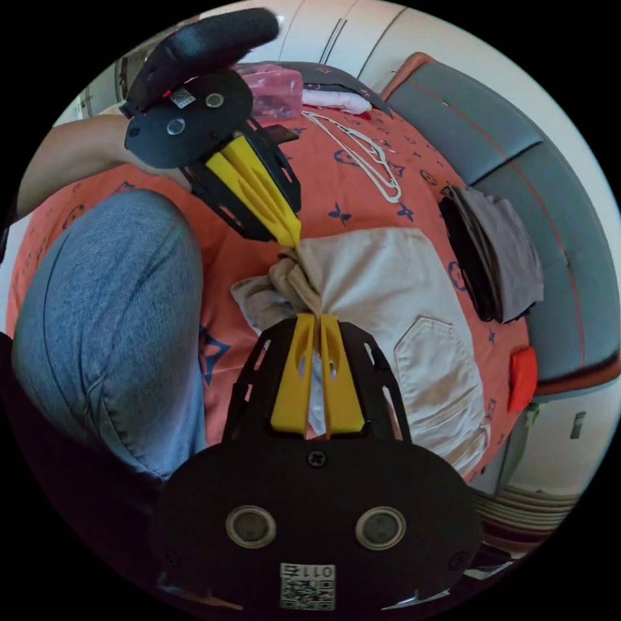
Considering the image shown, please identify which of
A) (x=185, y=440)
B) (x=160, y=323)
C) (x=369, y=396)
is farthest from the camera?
(x=185, y=440)

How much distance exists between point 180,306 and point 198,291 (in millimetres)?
29

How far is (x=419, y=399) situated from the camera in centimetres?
17.5

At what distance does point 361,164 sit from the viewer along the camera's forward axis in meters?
0.31

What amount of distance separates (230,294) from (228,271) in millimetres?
28

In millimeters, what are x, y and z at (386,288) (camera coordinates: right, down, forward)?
(86, -34, 198)

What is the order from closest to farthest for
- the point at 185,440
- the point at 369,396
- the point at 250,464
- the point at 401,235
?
the point at 250,464
the point at 369,396
the point at 185,440
the point at 401,235

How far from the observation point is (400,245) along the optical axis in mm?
217

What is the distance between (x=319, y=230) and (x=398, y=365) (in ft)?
0.68

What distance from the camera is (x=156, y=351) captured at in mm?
93

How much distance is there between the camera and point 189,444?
0.14 metres

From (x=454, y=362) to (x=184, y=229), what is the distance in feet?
1.07

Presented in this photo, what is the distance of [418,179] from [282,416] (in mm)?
597

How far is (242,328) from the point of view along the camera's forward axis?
0.19 meters

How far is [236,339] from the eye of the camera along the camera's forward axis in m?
0.19

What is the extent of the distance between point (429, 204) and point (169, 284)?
1.708 ft

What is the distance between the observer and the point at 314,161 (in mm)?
277

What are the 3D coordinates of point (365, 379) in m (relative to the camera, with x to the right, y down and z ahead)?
(0.023, 0.027, 0.074)

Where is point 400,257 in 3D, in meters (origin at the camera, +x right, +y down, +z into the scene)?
(0.115, -0.078, 0.213)

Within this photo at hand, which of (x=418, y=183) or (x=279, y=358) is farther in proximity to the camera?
(x=418, y=183)

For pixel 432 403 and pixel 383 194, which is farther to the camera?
pixel 383 194

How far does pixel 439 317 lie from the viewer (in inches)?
8.21

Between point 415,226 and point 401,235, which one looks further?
point 415,226
